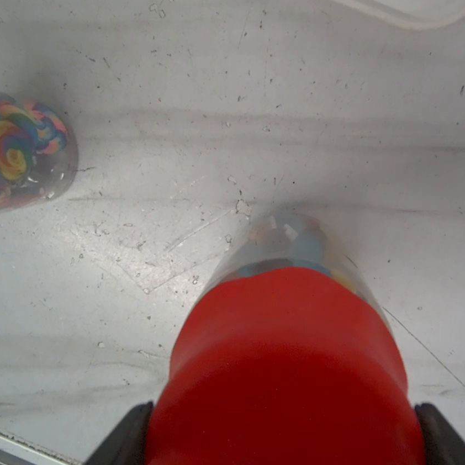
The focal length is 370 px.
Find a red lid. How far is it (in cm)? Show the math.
Position in the image: (285, 440)
Edge pixels: (156, 406), (410, 406)
Apparent size = 410 - 156 = 254 px
Physical size: about 5.1 cm
Distance = focal length * physical size / apparent size = 370 * 5.1 / 254 = 7.4 cm
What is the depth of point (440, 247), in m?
0.207
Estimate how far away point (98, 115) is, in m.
0.200
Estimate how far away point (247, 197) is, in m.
0.205
